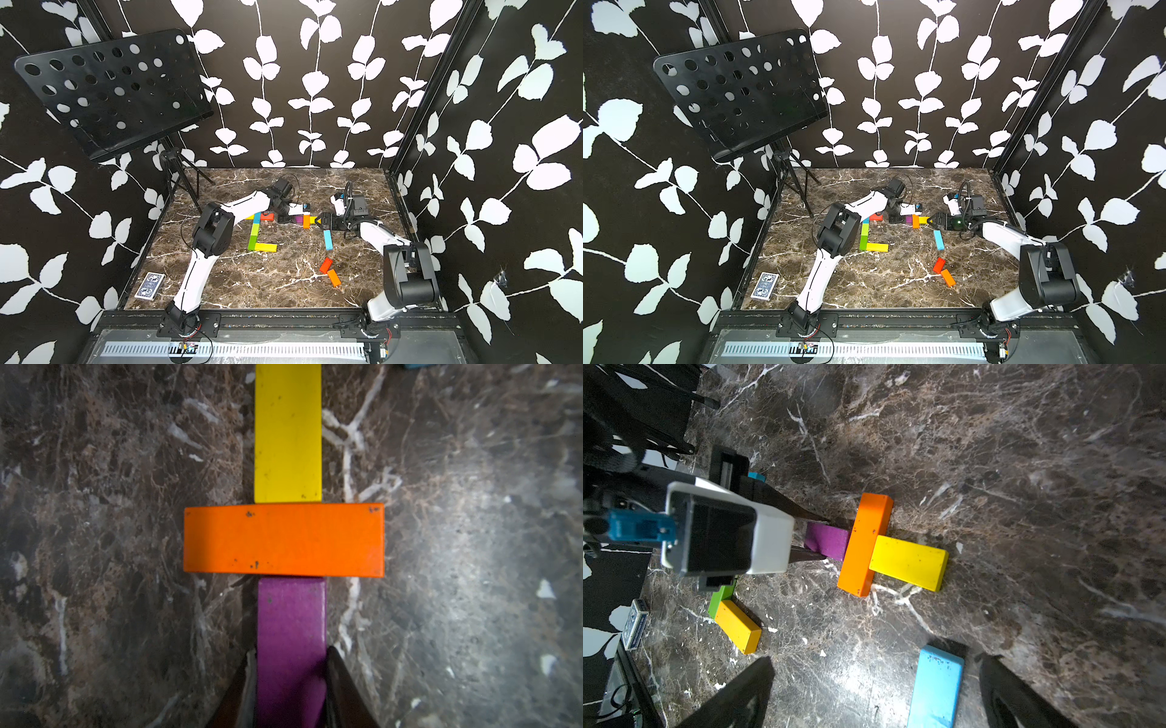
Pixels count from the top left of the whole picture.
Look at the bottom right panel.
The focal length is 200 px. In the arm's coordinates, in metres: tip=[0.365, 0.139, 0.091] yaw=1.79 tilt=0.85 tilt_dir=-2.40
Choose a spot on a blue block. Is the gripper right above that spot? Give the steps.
Blue block: pixel (935, 685)
Spot straight below the gripper: (922, 642)
Error right in the picture: about 0.013 m
Error up in the picture: about -0.023 m
Picture right, in the arm's axes = (cos(yaw), sin(yaw)) = (cos(1.79), sin(1.79)) = (-0.217, 0.976)
Picture up, in the arm's axes = (-sin(yaw), cos(yaw)) = (-0.976, -0.217)
Move = error right * picture right + error up * picture up = 0.013 * (-0.217, 0.976) + (-0.023) * (-0.976, -0.217) = (0.020, 0.018) m
New position = tip + move = (0.365, 0.139) + (0.020, 0.018) = (0.385, 0.157) m
Length of the move = sqrt(0.020^2 + 0.018^2) = 0.027 m
Lined up (within 0.02 m)? 0.027 >= 0.02, so no
